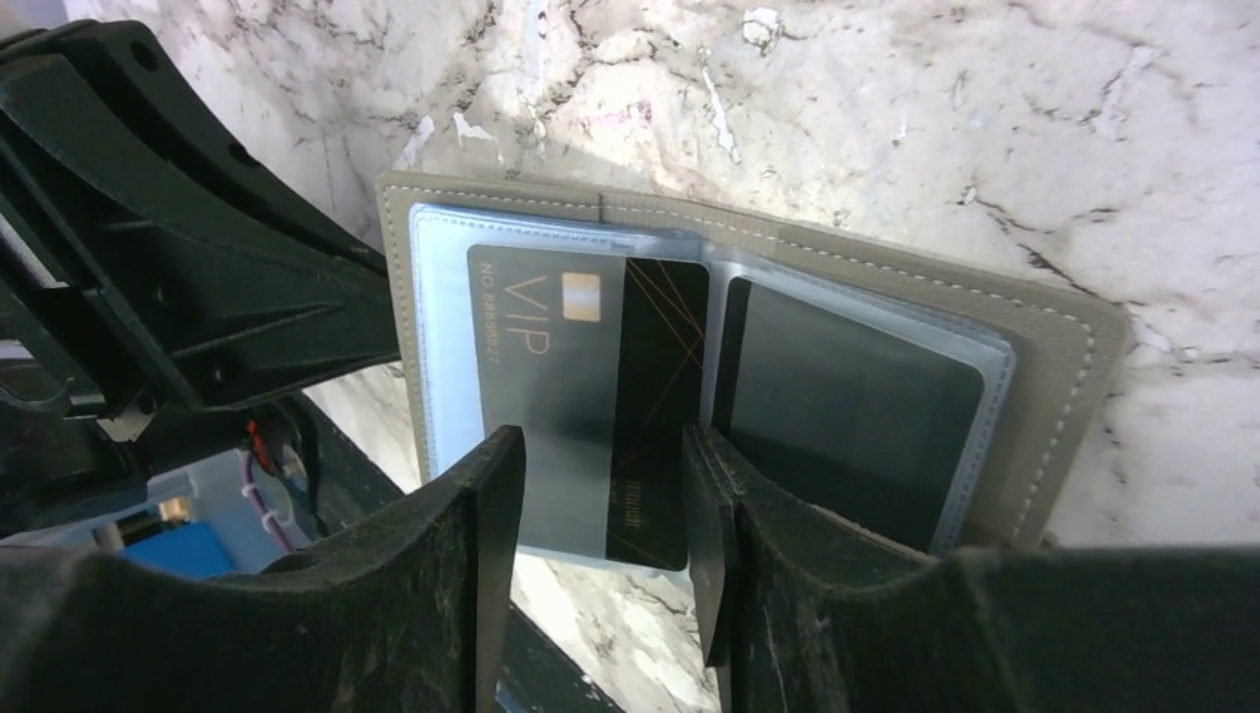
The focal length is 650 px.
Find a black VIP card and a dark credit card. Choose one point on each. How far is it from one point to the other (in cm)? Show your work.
Black VIP card: pixel (846, 407), depth ≈ 12.4 cm
Dark credit card: pixel (589, 320), depth ≈ 14.7 cm
Difference in the image plane ≈ 5.4 cm
Depth difference = 14.7 − 12.4 = 2.3 cm
Straight-line distance = √(difference in the image plane² + depth difference²) = √(5.4² + 2.3²) = 5.9 cm
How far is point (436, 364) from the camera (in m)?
0.164
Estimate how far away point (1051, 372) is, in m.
0.101
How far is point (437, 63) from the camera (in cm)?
18.6
